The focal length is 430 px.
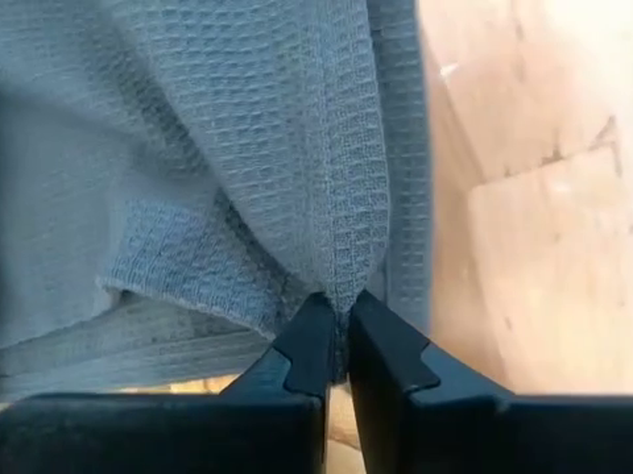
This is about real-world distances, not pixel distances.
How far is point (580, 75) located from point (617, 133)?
0.059 feet

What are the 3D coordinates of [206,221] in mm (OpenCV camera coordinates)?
(-31, -4, 119)

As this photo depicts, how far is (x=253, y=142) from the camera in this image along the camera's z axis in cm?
10.6

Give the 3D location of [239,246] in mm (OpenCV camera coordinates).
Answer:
(-22, 3, 121)

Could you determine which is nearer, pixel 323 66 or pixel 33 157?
pixel 323 66

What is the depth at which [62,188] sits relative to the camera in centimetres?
13.7

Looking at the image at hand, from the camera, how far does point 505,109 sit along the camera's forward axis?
0.387ft

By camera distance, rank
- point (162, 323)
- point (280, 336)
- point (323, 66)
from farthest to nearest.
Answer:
point (162, 323) → point (323, 66) → point (280, 336)

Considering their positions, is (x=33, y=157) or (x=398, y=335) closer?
(x=398, y=335)

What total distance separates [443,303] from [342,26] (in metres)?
0.084

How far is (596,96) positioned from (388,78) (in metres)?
0.054

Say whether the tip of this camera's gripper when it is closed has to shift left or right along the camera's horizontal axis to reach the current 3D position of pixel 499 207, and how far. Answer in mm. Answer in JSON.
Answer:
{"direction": "right", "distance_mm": 47}

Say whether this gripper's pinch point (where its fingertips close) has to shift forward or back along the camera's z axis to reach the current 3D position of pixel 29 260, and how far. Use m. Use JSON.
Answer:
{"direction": "forward", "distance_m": 0.034}

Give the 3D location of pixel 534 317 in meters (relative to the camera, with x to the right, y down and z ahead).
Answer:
(0.064, 0.024, 0.128)

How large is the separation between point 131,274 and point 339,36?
8.4 cm

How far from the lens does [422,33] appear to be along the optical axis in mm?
118

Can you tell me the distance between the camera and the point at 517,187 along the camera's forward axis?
0.122m

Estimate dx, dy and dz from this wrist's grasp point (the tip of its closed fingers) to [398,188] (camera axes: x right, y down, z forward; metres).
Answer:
(0.017, -0.033, 0.003)

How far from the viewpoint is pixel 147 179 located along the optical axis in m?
0.125

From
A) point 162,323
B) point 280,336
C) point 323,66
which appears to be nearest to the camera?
point 280,336

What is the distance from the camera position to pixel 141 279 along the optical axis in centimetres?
11.7

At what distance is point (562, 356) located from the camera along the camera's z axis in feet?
0.422

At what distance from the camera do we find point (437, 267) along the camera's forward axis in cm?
13.2

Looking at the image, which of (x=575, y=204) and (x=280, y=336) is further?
(x=575, y=204)

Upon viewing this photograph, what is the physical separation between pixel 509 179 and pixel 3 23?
0.506 ft

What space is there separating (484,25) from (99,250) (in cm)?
13.1

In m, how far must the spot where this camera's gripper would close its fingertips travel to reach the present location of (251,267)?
0.028
